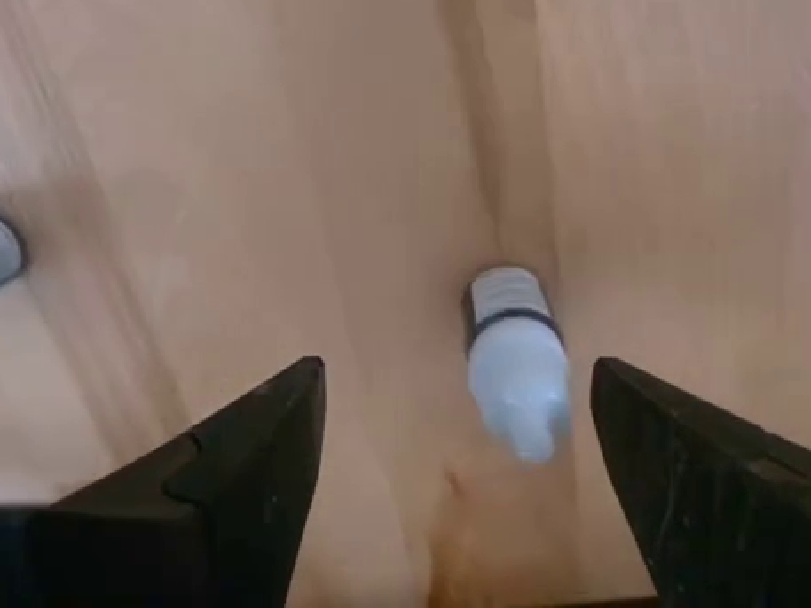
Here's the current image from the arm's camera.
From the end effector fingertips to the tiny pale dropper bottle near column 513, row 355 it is 0.6 in.
